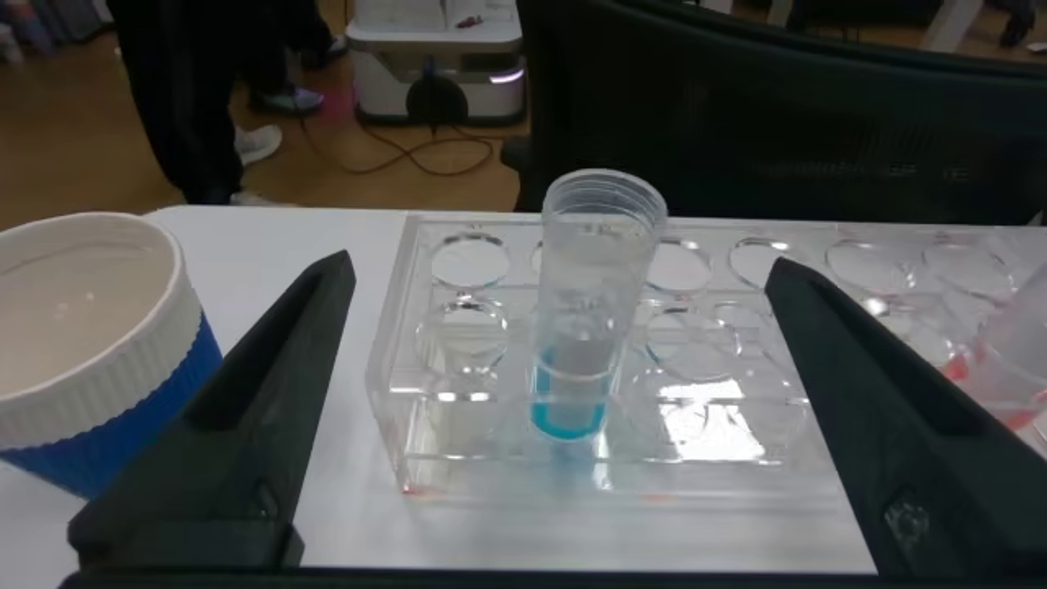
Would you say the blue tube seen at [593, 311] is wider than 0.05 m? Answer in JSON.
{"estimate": false}
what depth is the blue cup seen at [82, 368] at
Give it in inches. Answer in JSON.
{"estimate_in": 5.1}
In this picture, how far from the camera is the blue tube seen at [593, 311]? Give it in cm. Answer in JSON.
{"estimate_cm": 13.9}
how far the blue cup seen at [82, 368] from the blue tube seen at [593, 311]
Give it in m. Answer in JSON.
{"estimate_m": 0.128}
